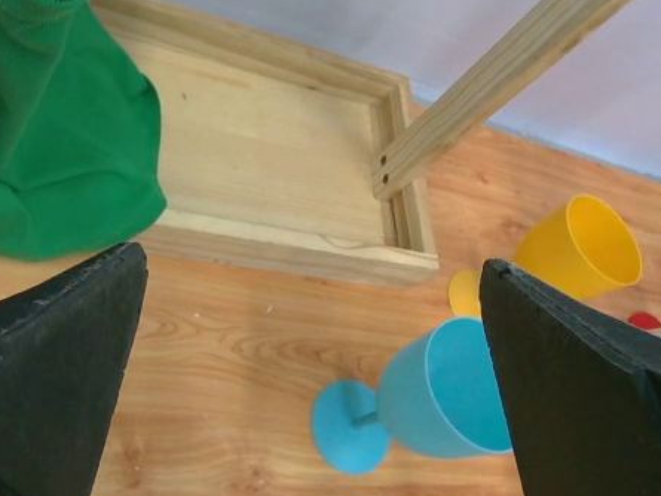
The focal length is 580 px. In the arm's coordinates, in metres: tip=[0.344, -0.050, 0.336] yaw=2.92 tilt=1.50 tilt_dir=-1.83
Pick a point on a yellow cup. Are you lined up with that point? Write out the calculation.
Yellow cup: pixel (578, 268)
Going straight down, the gripper lands at: (106, 464)
Gap right in the picture: about 0.314 m
Gap up in the picture: about 0.152 m
Picture right, in the arm's axes = (cos(yaw), sin(yaw)) = (cos(2.92), sin(2.92)) = (-0.976, 0.220)
Picture up, in the arm's axes = (-sin(yaw), cos(yaw)) = (-0.220, -0.976)
Move = gap right * picture right + gap up * picture up = 0.314 * (-0.976, 0.220) + 0.152 * (-0.220, -0.976) = (-0.340, -0.079) m
Target = tip + move = (0.344, -0.050) + (-0.340, -0.079) = (0.004, -0.129) m
Length of the move = sqrt((-0.340)^2 + (-0.079)^2) = 0.349 m
Lined up (within 0.02 m)? 0.349 >= 0.02, so no
